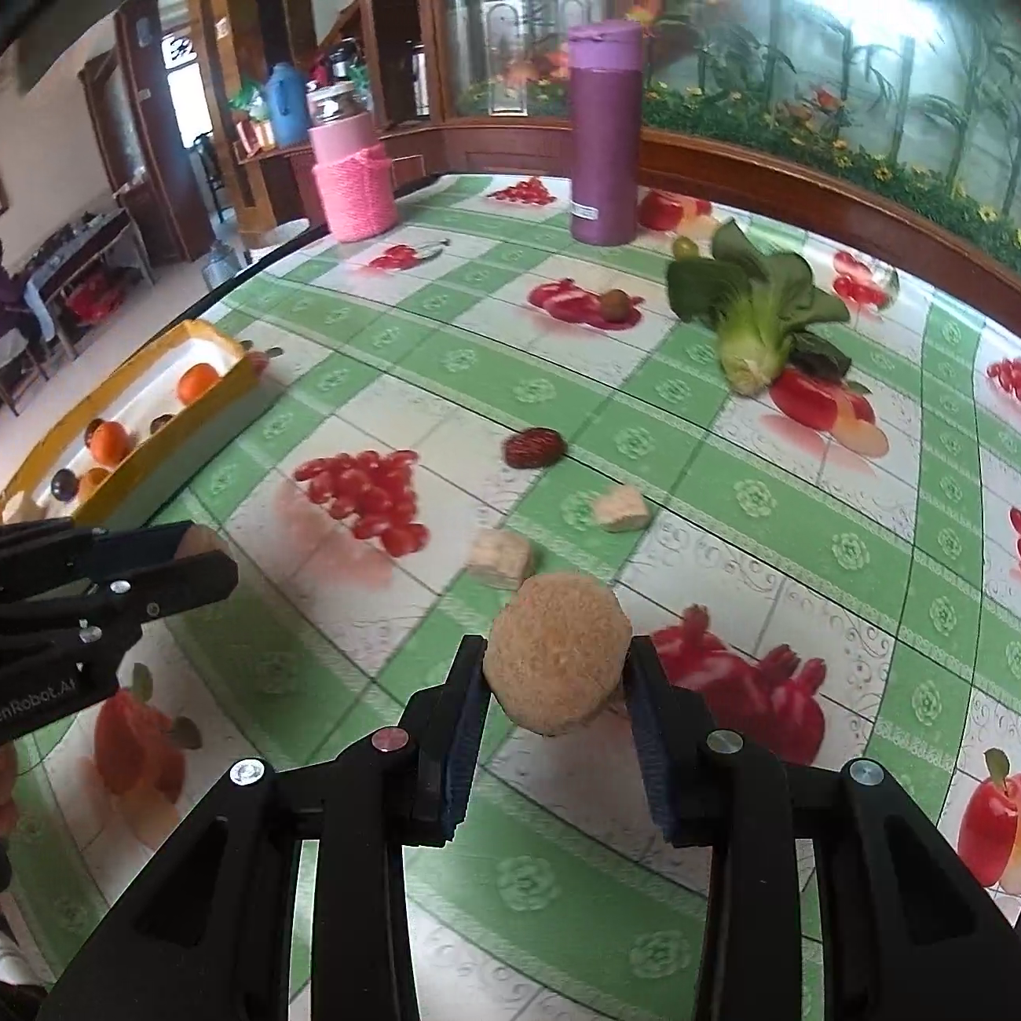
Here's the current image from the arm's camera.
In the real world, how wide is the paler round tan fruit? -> 31 millimeters
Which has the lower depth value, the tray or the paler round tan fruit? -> the paler round tan fruit
